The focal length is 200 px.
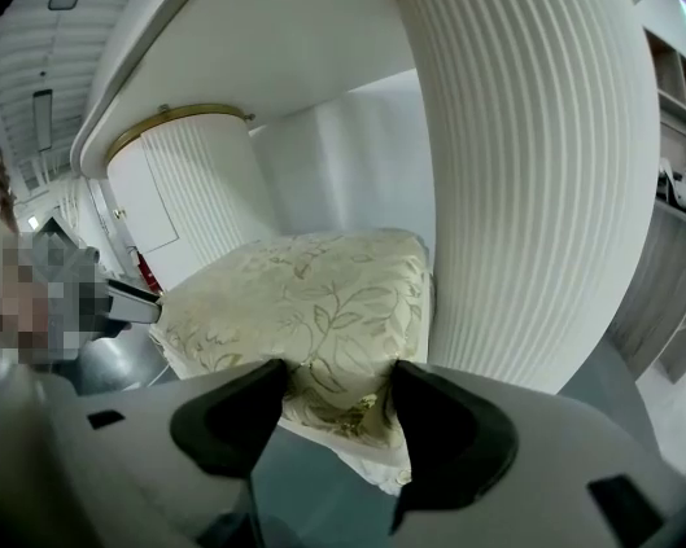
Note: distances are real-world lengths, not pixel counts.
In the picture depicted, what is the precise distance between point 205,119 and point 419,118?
1.843 feet

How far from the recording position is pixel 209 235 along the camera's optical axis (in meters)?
0.36

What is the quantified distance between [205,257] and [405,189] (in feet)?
2.01

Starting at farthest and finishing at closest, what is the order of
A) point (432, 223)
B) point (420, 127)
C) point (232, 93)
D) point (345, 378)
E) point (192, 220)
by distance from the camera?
point (432, 223) > point (420, 127) > point (192, 220) > point (232, 93) > point (345, 378)

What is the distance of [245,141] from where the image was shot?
0.37 meters

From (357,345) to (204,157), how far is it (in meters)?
0.43

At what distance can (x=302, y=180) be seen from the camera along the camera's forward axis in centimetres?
67.8

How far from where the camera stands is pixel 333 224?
0.76 meters

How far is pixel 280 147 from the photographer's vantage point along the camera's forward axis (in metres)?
0.62

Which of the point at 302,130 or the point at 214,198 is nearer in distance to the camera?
the point at 214,198

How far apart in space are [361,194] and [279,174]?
328mm

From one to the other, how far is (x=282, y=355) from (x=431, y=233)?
0.70 m

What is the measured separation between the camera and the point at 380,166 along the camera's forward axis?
586 millimetres

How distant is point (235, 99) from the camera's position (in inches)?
10.44

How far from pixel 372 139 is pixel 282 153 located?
13.22 inches

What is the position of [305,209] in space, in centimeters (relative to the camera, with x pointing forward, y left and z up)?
(74.4, 14.9, 25.7)

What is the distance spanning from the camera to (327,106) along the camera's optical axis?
0.51m

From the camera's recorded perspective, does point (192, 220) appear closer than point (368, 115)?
Yes

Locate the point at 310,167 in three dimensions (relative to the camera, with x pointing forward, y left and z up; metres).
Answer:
(0.643, 0.115, 0.381)

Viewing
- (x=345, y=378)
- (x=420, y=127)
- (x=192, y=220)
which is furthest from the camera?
(x=420, y=127)

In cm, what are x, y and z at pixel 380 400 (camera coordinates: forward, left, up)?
(9.9, -2.1, -7.1)

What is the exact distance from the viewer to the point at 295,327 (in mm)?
115
